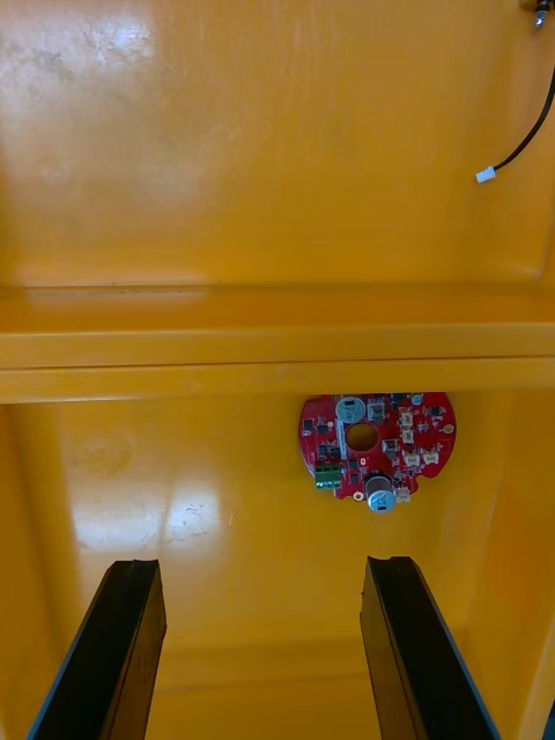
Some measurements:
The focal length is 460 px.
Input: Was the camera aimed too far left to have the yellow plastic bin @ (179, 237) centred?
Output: no
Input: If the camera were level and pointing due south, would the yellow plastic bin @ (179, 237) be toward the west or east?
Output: east
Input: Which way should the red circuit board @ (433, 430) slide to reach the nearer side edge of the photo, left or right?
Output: right
